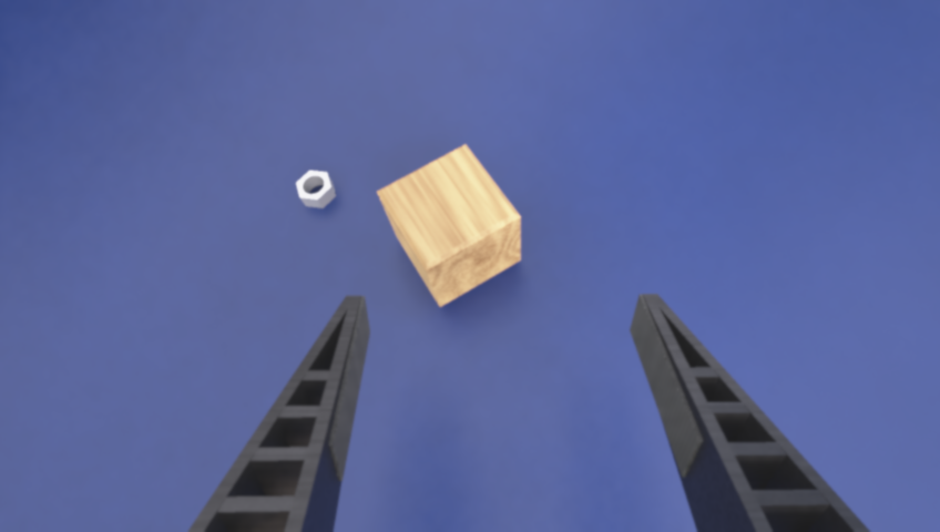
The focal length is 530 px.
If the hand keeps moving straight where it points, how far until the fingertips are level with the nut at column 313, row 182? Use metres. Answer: 0.094 metres
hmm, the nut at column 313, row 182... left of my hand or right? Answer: left
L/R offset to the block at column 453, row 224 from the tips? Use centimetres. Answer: left 1.2 centimetres
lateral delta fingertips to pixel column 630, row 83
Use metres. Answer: right 0.063 metres
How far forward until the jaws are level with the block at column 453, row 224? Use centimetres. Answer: 4.1 centimetres
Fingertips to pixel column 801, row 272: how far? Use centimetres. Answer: 12.0 centimetres
